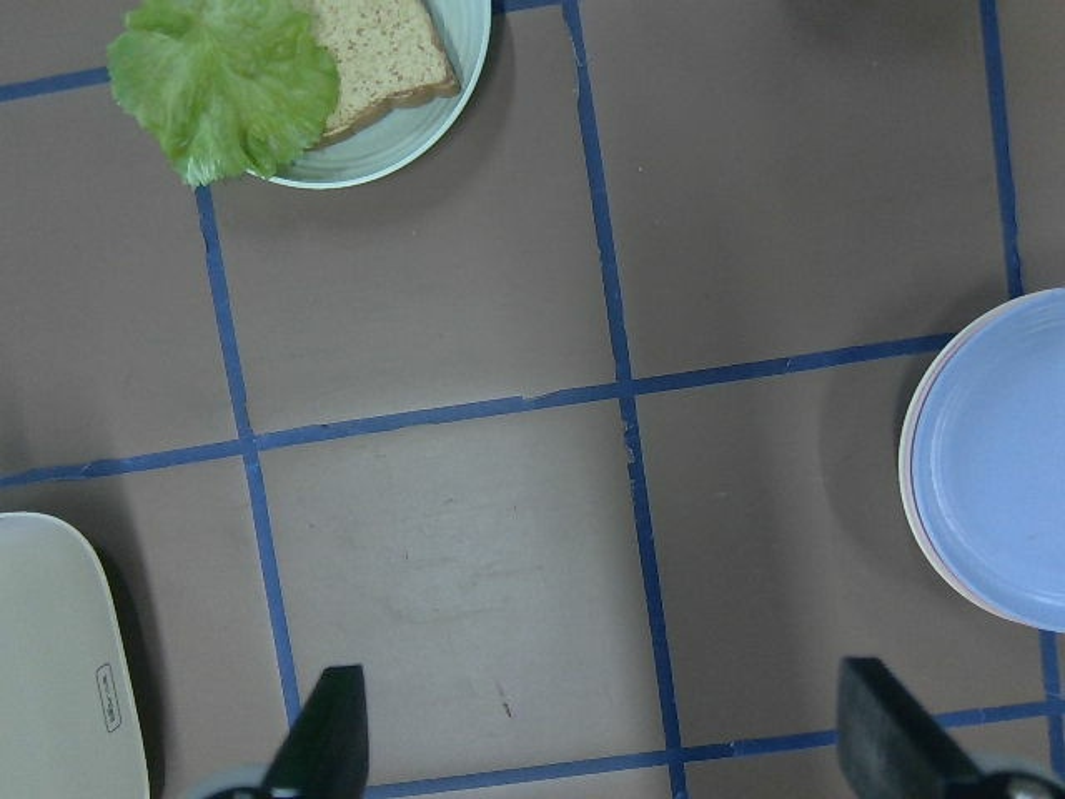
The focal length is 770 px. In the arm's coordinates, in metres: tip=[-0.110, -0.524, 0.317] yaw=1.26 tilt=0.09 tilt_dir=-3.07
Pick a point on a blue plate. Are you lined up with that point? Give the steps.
Blue plate: at (989, 431)
Where the gripper would land: (578, 477)
Gap right in the picture: about 0.249 m
Gap up in the picture: about 0.024 m
Picture right, in the arm's axes = (cos(yaw), sin(yaw)) = (cos(1.26), sin(1.26)) = (0.306, 0.952)
Picture up, in the arm's axes = (-sin(yaw), cos(yaw)) = (-0.952, 0.306)
Move = gap right * picture right + gap up * picture up = 0.249 * (0.306, 0.952) + 0.024 * (-0.952, 0.306) = (0.053, 0.244) m
Target = tip + move = (-0.110, -0.524) + (0.053, 0.244) = (-0.057, -0.280) m
Length of the move = sqrt(0.053^2 + 0.244^2) = 0.250 m
Lined up (within 0.02 m)? 0.250 >= 0.02, so no
